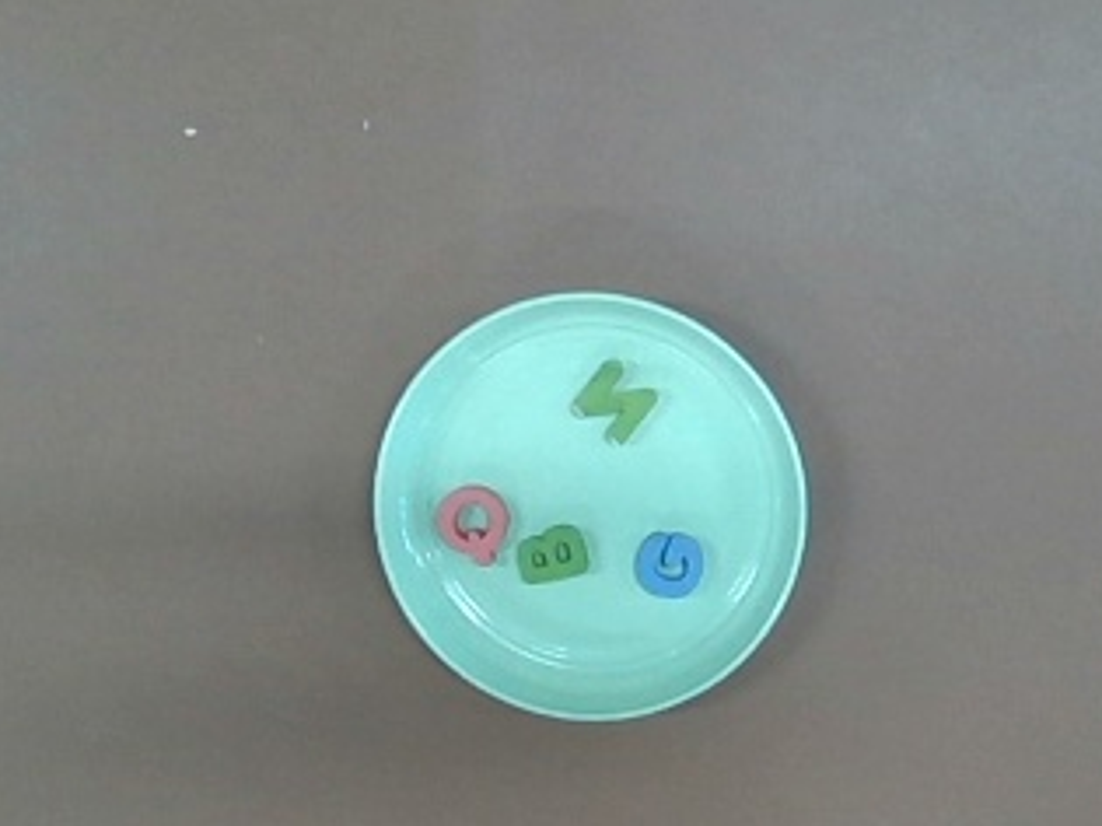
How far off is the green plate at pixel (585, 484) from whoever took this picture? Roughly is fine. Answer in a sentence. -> From where the picture was taken, the green plate at pixel (585, 484) is about 64 cm away.
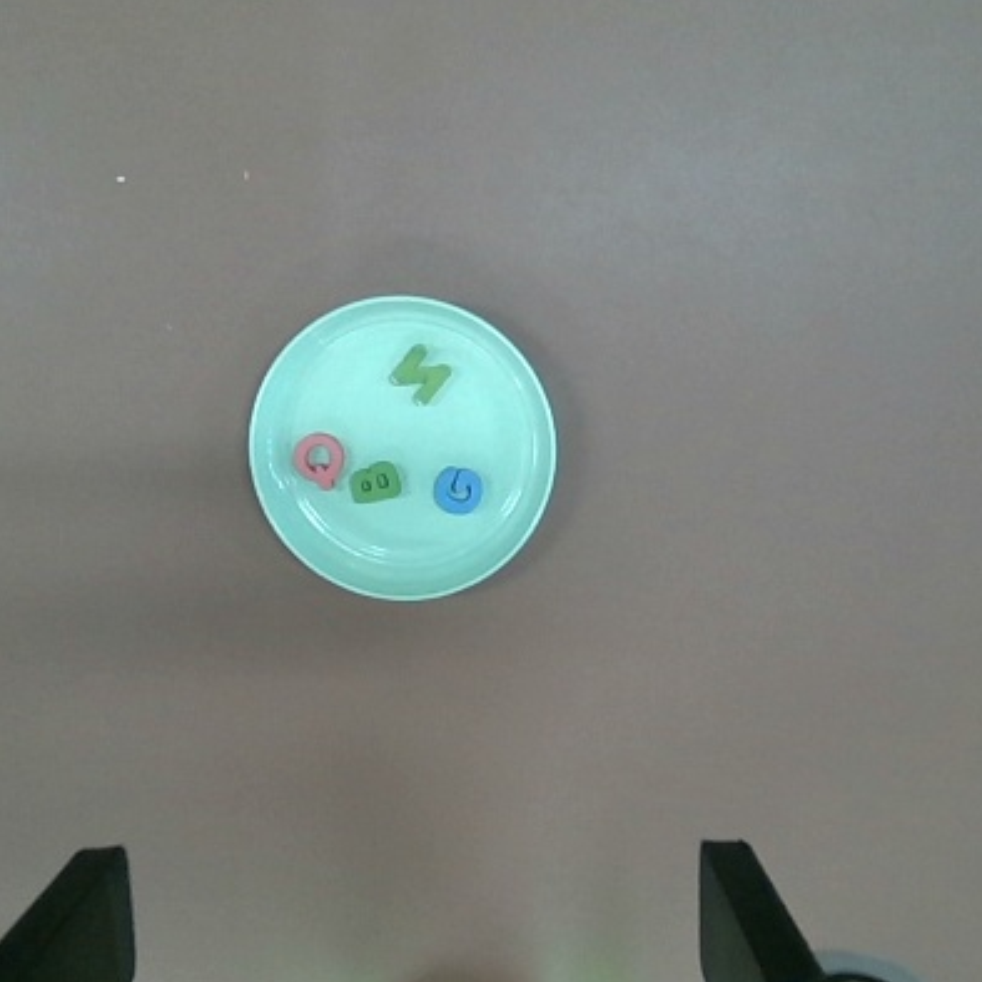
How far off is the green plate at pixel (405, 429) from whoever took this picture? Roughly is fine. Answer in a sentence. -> From where the picture was taken, the green plate at pixel (405, 429) is about 64 cm away.
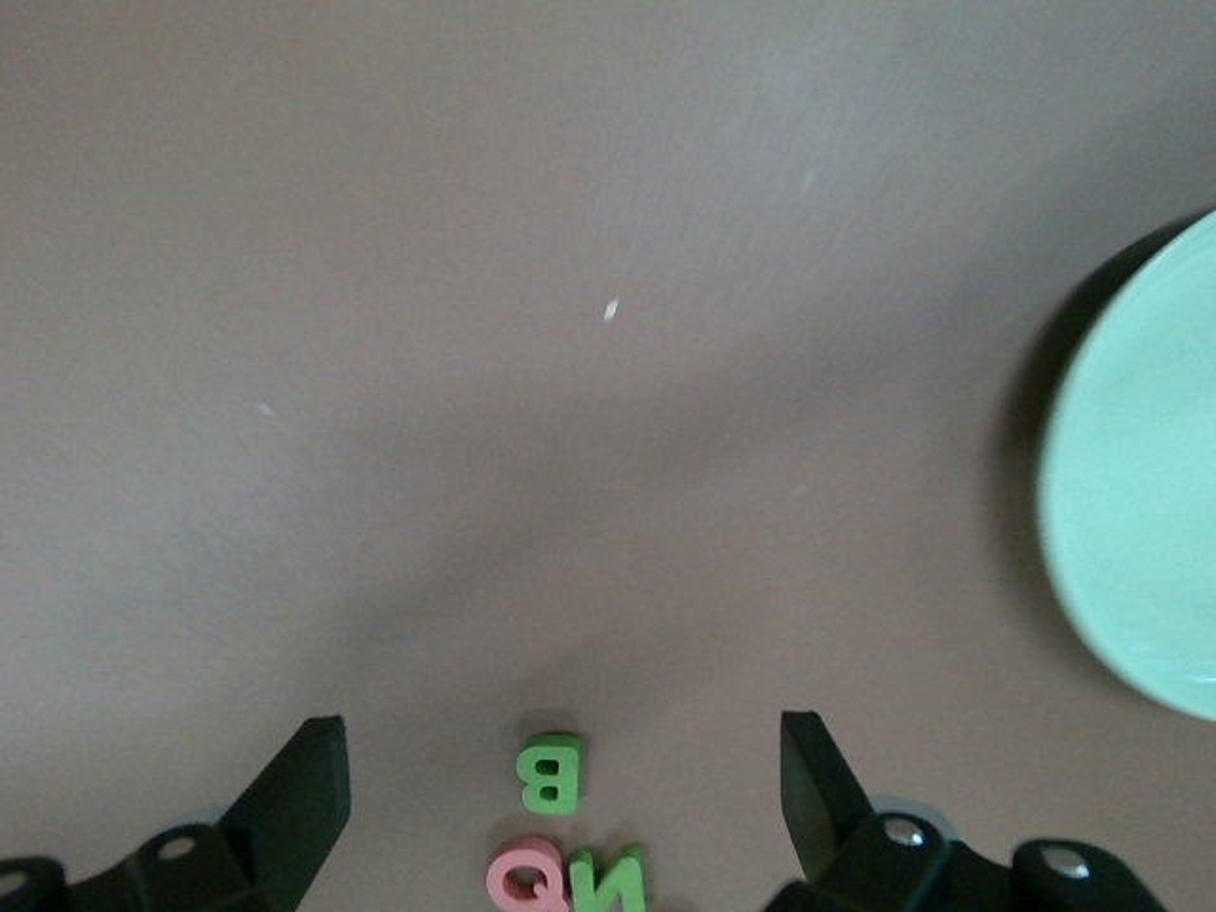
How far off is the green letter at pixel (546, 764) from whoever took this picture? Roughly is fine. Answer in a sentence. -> From where the picture was taken, the green letter at pixel (546, 764) is about 30 cm away.
